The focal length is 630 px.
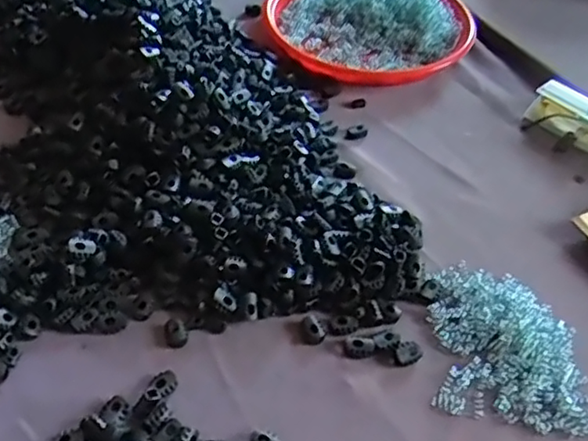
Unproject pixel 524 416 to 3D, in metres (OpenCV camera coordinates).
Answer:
(0.166, 0.141, 0.462)

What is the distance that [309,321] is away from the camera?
493mm

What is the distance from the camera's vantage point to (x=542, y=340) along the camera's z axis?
1.618 feet

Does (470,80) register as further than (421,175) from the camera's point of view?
Yes

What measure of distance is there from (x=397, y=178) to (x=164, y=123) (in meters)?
0.24

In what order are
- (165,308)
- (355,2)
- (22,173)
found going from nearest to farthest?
(165,308) → (22,173) → (355,2)

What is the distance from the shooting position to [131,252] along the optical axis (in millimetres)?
512

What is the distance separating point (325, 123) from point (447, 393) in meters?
0.31

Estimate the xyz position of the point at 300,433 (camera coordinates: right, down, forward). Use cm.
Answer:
(0.4, 14.8, 43.8)

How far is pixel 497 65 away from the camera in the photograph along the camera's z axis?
76.8 centimetres

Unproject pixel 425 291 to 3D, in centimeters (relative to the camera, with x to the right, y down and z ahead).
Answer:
(10.9, 5.8, 52.6)

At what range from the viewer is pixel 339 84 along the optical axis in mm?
708

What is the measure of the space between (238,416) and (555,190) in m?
0.40

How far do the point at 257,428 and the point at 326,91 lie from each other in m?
0.40

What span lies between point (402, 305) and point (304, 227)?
4.04 inches

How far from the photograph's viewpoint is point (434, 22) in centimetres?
76.3

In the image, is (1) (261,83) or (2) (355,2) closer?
(1) (261,83)

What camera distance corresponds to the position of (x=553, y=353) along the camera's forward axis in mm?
490

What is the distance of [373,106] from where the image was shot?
69.7 centimetres

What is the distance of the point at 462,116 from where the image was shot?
2.276 feet

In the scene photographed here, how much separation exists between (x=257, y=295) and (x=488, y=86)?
1.360ft

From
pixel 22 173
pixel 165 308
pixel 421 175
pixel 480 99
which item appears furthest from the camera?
pixel 480 99
